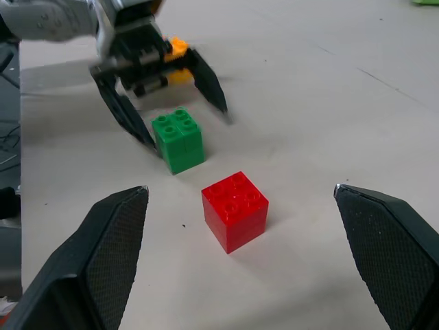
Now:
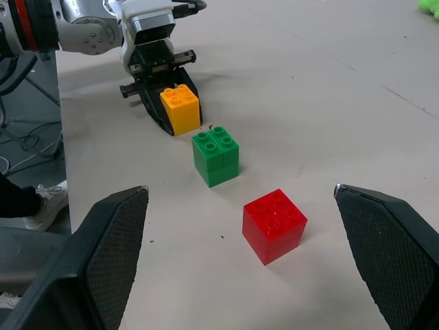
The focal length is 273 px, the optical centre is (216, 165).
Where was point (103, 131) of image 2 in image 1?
[64, 120]
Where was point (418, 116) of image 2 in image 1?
[392, 97]
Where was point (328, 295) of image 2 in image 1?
[294, 283]
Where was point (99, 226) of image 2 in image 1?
on the gripper
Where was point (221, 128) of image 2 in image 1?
[182, 111]
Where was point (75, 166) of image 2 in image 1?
[31, 157]
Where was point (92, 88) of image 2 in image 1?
[56, 77]
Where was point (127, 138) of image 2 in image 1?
[89, 127]
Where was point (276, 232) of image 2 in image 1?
[234, 216]
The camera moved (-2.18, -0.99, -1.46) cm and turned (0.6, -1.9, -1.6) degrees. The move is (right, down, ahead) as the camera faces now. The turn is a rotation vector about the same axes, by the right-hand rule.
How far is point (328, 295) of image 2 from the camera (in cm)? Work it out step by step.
Same point in image 1: (294, 283)
Lens distortion: small
With the camera's turn undone = (294, 283) rotated by (-0.6, 1.9, 1.6) degrees = (301, 290)
Parallax in x = 301 - 328 = -27 px
Pixels from centre = 301 - 216 = 85 px
Depth = (focal length × move right - pixels from centre × move ahead) / parallax = (273 × (-2.18) - 85 × (-1.46)) / (-27) = (-595.14 - (-124.1)) / (-27) = -471.04 / (-27) = 17.4 cm
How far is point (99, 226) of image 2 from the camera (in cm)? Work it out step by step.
Same point in image 1: it moves with the camera, so can't triangulate
Estimated depth ≈ 6.6 cm
